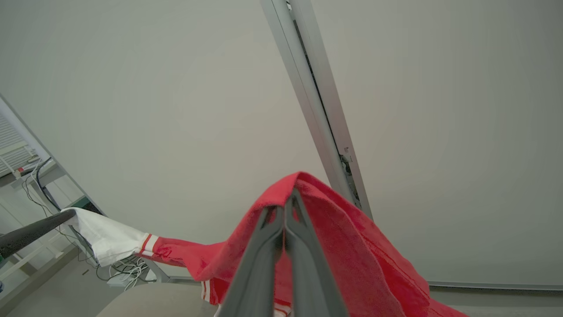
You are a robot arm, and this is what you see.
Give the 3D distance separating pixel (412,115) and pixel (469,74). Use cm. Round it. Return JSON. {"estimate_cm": 8}
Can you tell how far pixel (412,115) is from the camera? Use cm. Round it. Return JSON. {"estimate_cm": 31}
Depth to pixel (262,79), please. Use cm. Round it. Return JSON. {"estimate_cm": 35}
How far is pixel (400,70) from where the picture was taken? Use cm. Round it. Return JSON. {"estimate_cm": 29}
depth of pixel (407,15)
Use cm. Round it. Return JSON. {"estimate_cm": 26}
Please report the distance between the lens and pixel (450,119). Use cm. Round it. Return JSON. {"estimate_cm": 30}
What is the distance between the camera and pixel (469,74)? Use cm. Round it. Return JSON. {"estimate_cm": 27}
